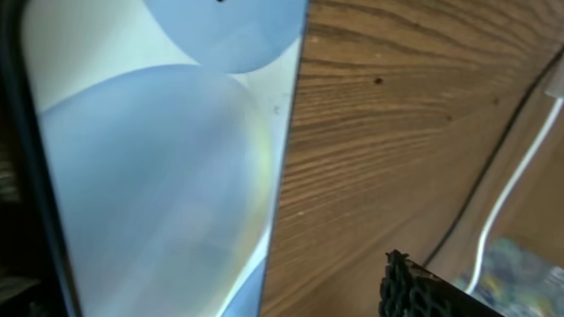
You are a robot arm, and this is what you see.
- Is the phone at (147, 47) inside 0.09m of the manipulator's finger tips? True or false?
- True
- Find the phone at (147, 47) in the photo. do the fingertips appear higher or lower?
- Lower
